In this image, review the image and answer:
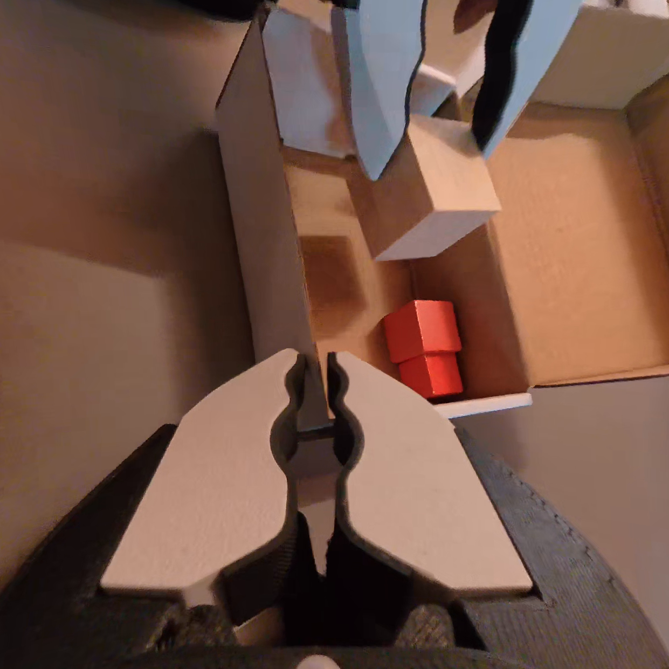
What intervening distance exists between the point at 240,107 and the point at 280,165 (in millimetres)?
45

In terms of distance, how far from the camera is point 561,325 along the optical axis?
8.16 inches

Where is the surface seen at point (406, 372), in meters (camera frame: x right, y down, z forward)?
(0.036, 0.022, 0.219)

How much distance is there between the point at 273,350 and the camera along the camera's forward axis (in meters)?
0.16

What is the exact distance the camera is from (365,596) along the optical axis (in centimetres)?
6.8

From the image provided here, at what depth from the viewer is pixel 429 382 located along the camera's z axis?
0.21 metres

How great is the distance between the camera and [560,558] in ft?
0.22

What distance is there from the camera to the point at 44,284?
15.4cm

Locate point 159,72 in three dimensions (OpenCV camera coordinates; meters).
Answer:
(-0.078, -0.113, 0.205)

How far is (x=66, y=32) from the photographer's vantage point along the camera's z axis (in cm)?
18.8

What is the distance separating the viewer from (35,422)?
0.14 meters

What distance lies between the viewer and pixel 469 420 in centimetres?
24.6

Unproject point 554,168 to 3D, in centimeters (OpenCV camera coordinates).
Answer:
(11.0, -8.0, 23.5)
